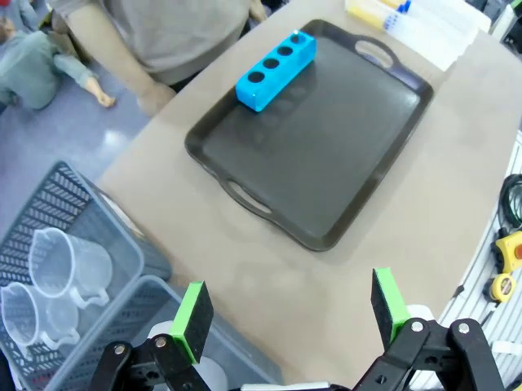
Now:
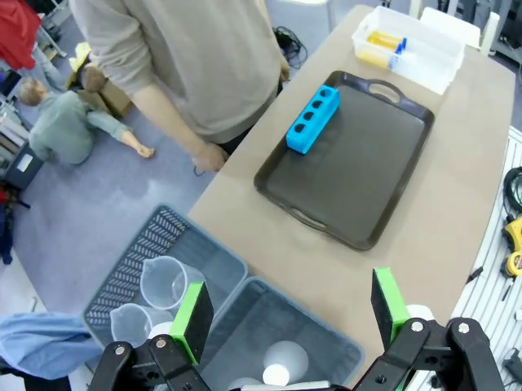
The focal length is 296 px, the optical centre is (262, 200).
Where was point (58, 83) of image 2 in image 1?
[31, 23]
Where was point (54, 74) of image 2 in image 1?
[29, 13]
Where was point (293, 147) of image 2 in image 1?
[243, 100]
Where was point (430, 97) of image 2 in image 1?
[430, 70]
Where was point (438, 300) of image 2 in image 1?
hidden
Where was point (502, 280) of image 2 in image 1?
[483, 304]
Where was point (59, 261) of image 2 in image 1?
[8, 212]
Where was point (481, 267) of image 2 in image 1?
[462, 285]
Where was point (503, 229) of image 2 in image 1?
[493, 243]
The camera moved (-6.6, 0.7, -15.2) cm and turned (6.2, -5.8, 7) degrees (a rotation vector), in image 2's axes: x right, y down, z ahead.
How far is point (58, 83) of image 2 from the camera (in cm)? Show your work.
Same point in image 1: (31, 23)
Lens distortion: too large to triangulate
Depth by eye: about 204.1 cm
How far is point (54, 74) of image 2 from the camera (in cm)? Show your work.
Same point in image 1: (29, 13)
Lens distortion: too large to triangulate
Depth by eye: about 197.2 cm
